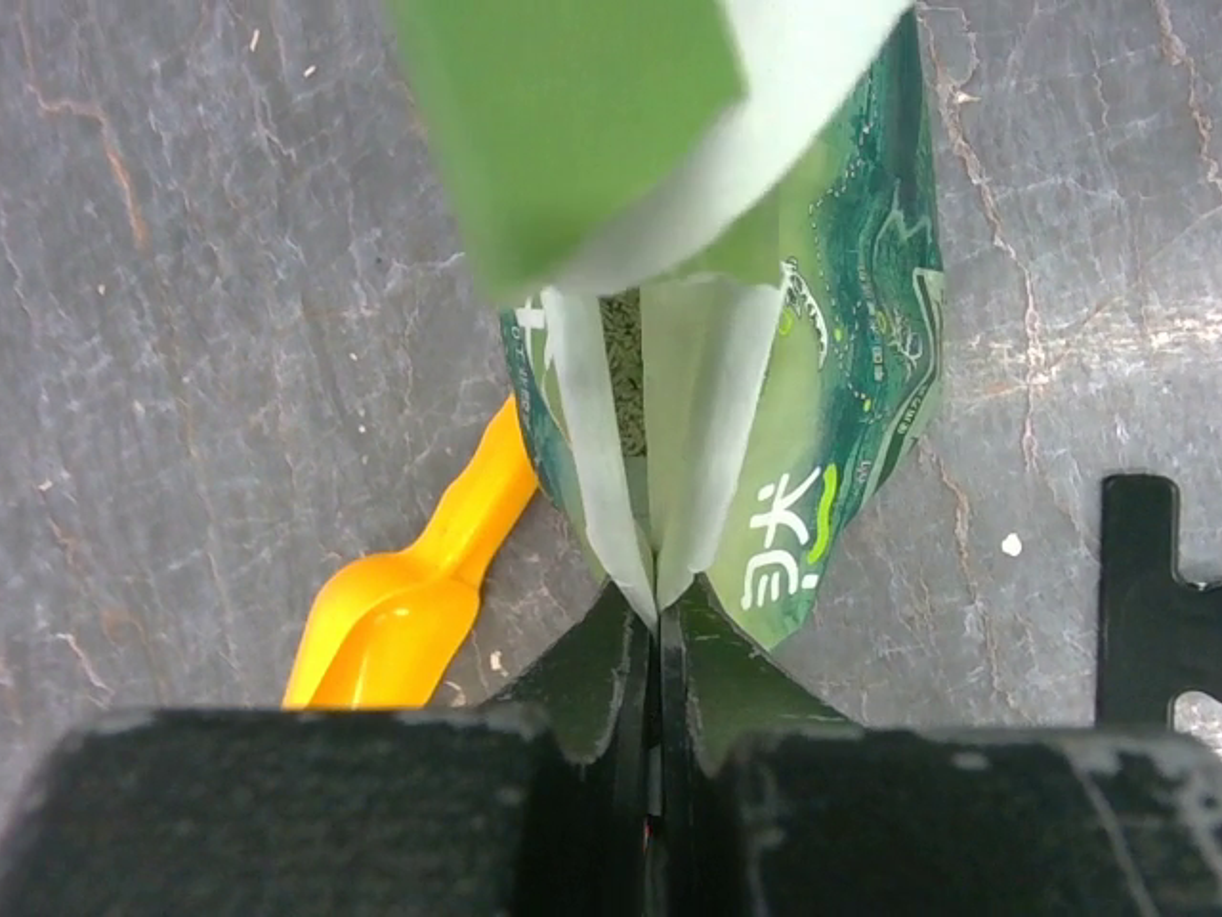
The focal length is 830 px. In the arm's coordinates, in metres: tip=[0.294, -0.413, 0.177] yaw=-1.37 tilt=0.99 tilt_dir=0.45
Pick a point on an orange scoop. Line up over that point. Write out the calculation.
Orange scoop: at (396, 606)
Spot straight below the gripper: (818, 537)
Gap right in the image ≈ -0.143 m
Gap up in the image ≈ -0.025 m
Image right, in the arm's axes = (cos(yaw), sin(yaw)) = (cos(-1.37), sin(-1.37)) = (0.199, -0.980)
Image up, in the arm's axes = (-sin(yaw), cos(yaw)) = (0.980, 0.199)
Move = gap right · image right + gap up · image up = -0.143 · (0.199, -0.980) + (-0.025) · (0.980, 0.199) = (-0.053, 0.135) m
Target = tip + move = (0.294, -0.413) + (-0.053, 0.135) = (0.241, -0.278) m
Length of the move = √((-0.053)² + 0.135²) = 0.145 m
Already lined up (within 0.02 m)? 0.145 ≥ 0.02, so no
